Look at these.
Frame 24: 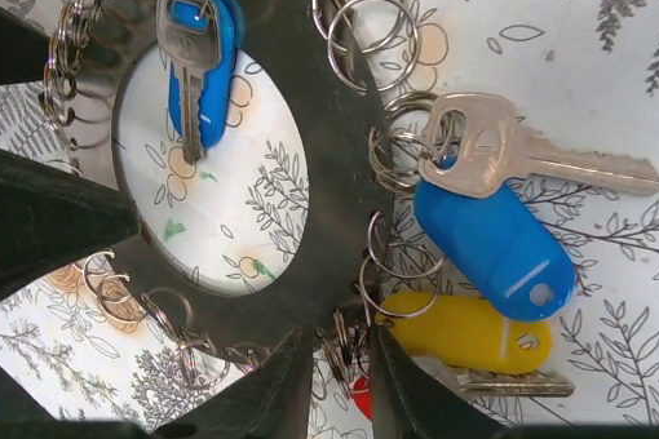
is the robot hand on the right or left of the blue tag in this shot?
left
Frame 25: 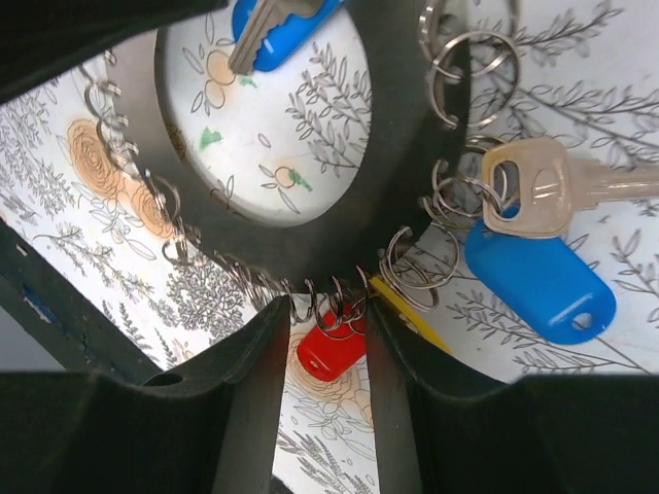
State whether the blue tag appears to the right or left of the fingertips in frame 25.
right
